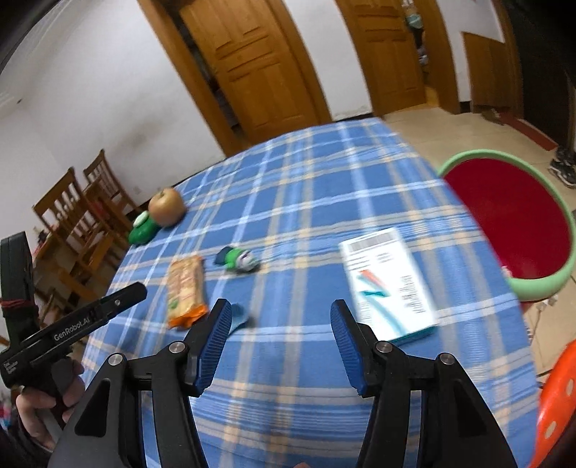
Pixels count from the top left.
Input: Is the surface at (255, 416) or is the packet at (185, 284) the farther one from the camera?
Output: The packet at (185, 284)
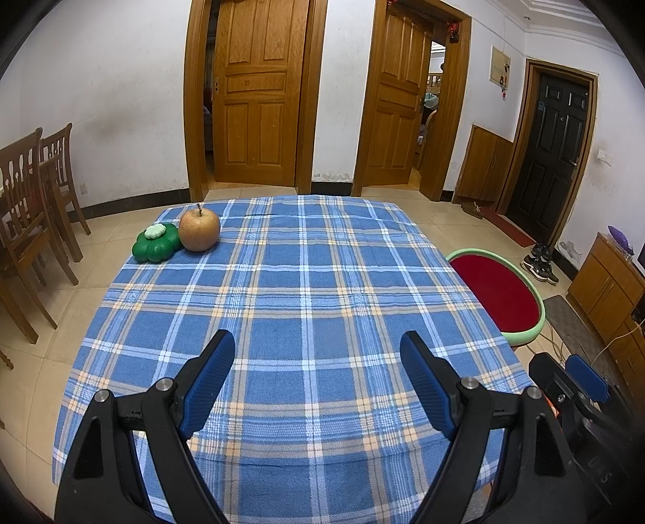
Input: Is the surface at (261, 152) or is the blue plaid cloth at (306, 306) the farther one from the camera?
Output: The surface at (261, 152)
